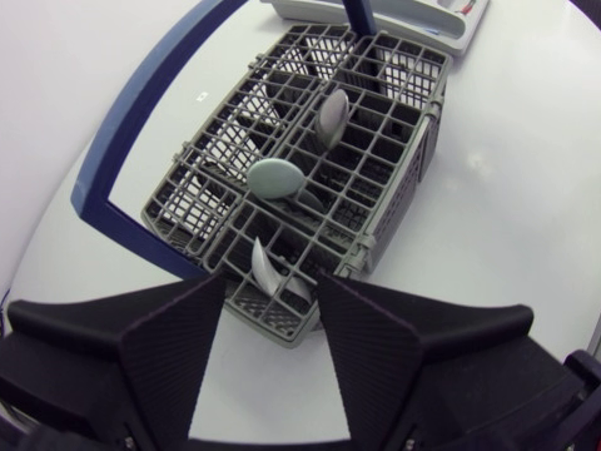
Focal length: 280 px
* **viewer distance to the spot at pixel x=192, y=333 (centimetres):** 7
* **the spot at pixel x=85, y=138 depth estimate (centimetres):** 49
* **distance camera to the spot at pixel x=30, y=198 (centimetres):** 43
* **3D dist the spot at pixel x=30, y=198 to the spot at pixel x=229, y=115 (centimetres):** 61
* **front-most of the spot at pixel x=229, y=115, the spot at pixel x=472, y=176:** spot at pixel x=229, y=115
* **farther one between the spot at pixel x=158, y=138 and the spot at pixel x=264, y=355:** spot at pixel x=158, y=138
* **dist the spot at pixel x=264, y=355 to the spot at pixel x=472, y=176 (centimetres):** 26
